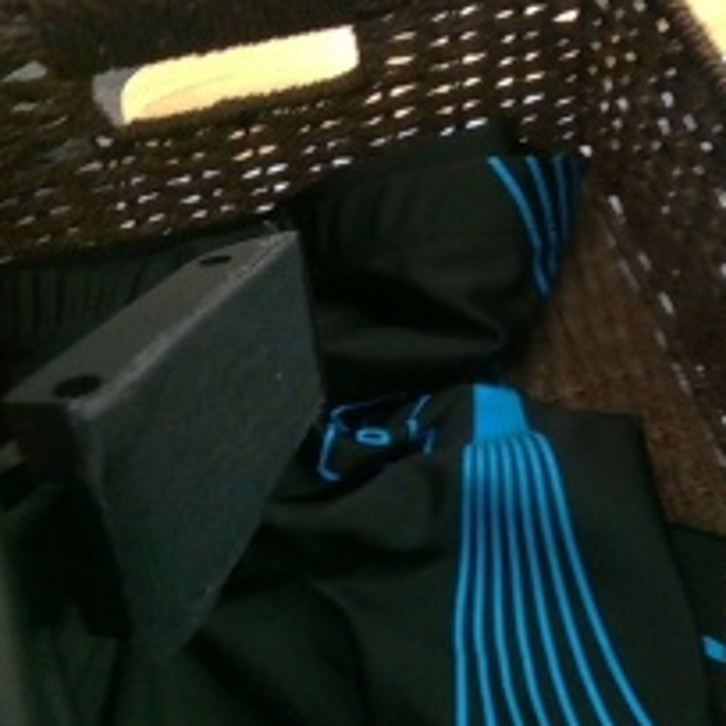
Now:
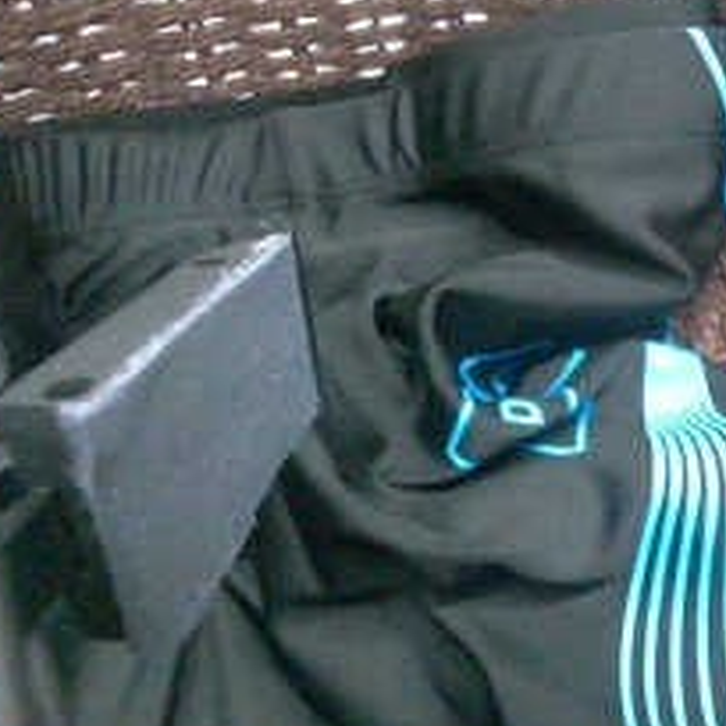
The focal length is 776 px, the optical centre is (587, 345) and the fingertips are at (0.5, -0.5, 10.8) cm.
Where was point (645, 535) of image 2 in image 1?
[465, 512]
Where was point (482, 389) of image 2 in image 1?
[347, 425]
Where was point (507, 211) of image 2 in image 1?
[366, 301]
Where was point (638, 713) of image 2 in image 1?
[467, 647]
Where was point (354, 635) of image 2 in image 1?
[254, 616]
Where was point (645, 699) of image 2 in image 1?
[474, 636]
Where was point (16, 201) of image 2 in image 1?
out of view
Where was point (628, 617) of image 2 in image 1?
[461, 574]
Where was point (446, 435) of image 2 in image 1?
[317, 457]
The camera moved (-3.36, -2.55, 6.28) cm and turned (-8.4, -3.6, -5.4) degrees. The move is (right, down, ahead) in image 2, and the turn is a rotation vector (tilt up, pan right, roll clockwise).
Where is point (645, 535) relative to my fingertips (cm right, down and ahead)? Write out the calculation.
Same point in image 1: (465, 512)
Lens distortion: small
Without the rotation = (465, 512) rotated by (8.4, 3.6, 5.4) degrees = (507, 386)
Parallax in y = 386 − 535 = -149 px
Pixels from centre = 386 − 345 = 41 px
Depth = (focal length × move down − pixels from centre × move ahead) ÷ parallax = (776 × (-2.55) − 41 × 6.28) ÷ (-149) = (-1978.8 − 257.48) ÷ (-149) = -2236.28 ÷ (-149) = 15.0 cm
Right of the camera = (x − centre x) × depth ÷ focal length = (645 − 587) × 15.0 ÷ 776 = 1.1 cm
Down from the camera = (y − centre y) × depth ÷ focal length = (535 − 345) × 15.0 ÷ 776 = 3.7 cm
From the fingertips = (right, down, depth) − fingertips = (1.1, 3.7, 15.0) − (0.5, -0.5, 10.8) = (0.6, 4.2, 4.2) cm
Is that point where the fingertips would close? no
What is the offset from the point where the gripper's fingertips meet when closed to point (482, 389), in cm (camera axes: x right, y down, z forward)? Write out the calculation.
Same point in image 1: (347, 425)
Lens distortion: small
Without the rotation = (347, 425) rotated by (8.4, 3.6, 5.4) degrees = (399, 290)
Parallax in y = 290 − 389 = -99 px
Pixels from centre = 290 − 345 = -55 px
Depth = (focal length × move down − pixels from centre × move ahead) ÷ parallax = (776 × (-2.55) − (-55) × 6.28) ÷ (-99) = (-1978.8 − (-345.4)) ÷ (-99) = -1633.4 ÷ (-99) = 16.5 cm
Right of the camera = (x − centre x) × depth ÷ focal length = (482 − 587) × 16.5 ÷ 776 = -2.2 cm
Down from the camera = (y − centre y) × depth ÷ focal length = (389 − 345) × 16.5 ÷ 776 = 0.9 cm
From the fingertips = (right, down, depth) − fingertips = (-2.2, 0.9, 16.5) − (0.5, -0.5, 10.8) = (-2.7, 1.4, 5.7) cm
Is that point where the fingertips would close? no
